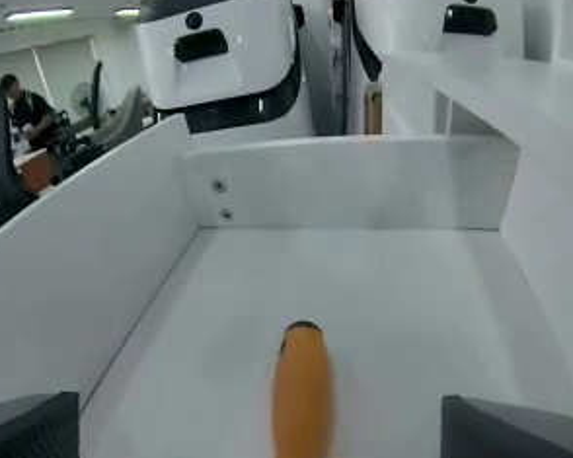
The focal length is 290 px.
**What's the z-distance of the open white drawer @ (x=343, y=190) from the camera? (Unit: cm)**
24.0 cm

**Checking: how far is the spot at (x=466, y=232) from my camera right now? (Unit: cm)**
23.1 cm

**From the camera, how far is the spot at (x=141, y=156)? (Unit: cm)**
21.1 cm

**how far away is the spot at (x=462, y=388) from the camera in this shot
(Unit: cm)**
12.9 cm

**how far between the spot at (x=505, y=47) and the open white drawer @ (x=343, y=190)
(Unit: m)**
0.918 m

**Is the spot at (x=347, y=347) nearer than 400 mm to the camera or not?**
yes

